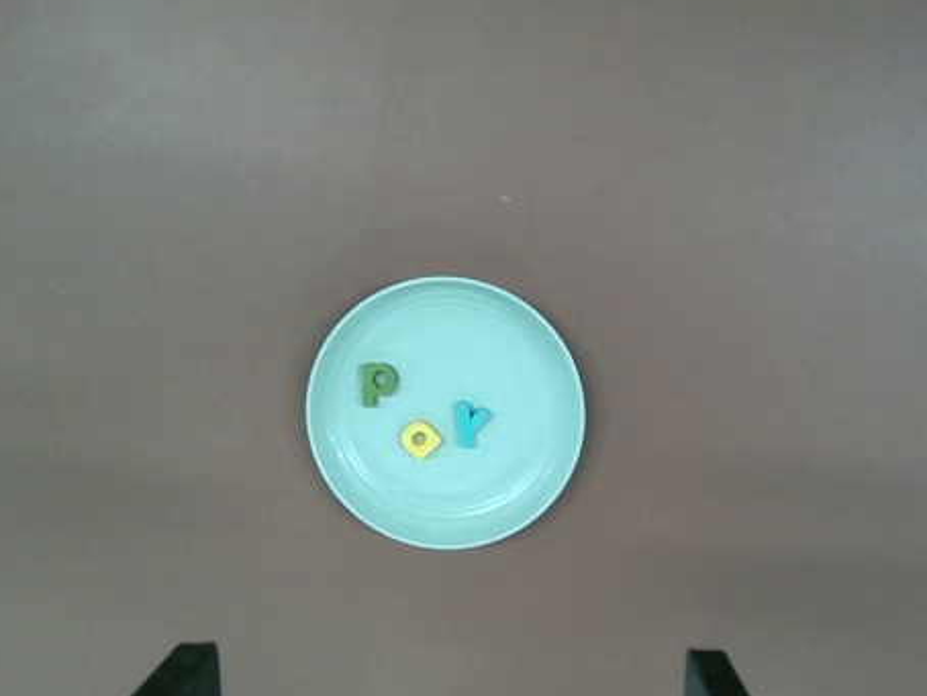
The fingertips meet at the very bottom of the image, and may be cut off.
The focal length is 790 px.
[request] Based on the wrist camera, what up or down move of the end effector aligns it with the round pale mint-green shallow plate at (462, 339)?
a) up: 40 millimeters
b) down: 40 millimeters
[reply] a
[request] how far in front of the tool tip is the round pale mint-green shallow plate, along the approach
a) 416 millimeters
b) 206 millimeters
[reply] a
